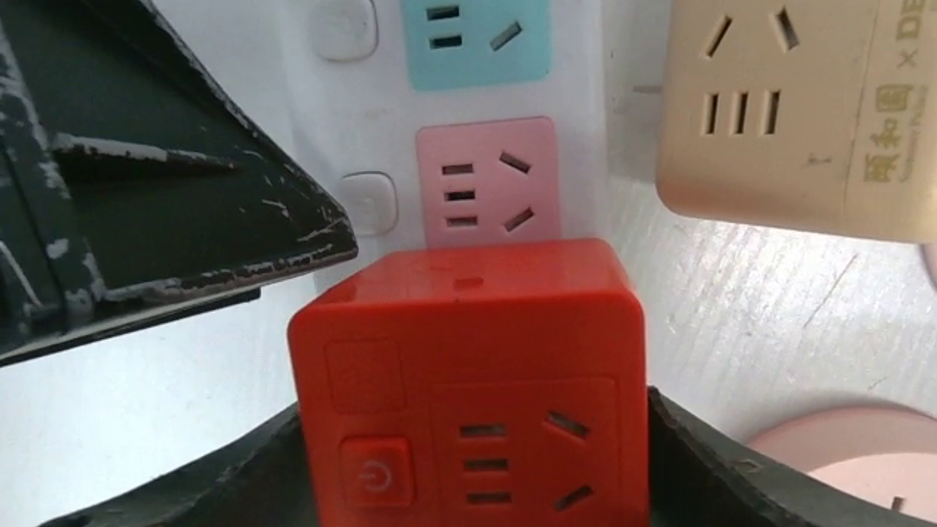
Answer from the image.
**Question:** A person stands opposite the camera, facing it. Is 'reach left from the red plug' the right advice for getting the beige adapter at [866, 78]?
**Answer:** yes

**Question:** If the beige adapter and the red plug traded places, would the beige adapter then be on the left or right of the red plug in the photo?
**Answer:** left

